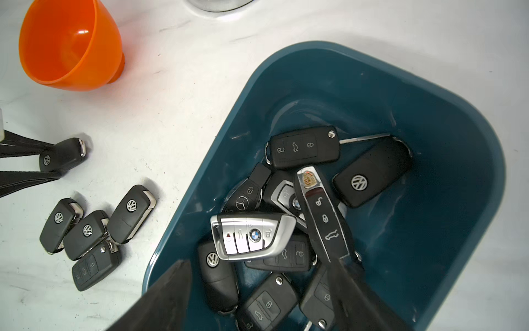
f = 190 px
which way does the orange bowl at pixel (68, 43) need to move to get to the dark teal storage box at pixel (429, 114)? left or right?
right

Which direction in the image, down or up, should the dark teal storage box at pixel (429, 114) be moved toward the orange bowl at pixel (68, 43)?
up

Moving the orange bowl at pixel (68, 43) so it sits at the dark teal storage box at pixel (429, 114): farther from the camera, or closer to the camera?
closer

